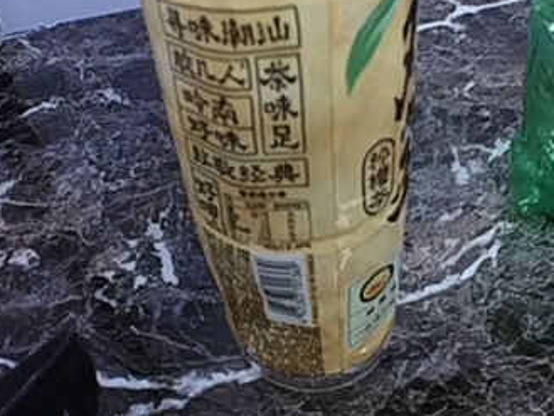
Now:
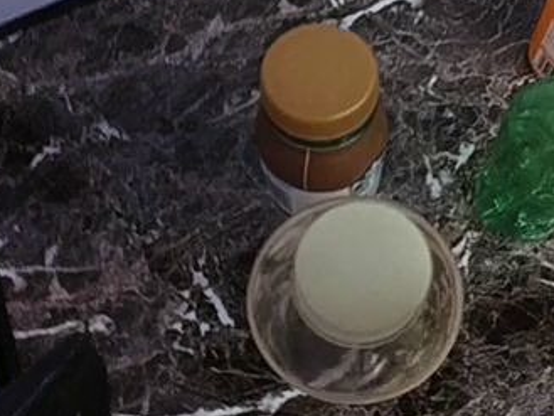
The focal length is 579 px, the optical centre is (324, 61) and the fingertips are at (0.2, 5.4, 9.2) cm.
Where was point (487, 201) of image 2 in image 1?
[522, 168]
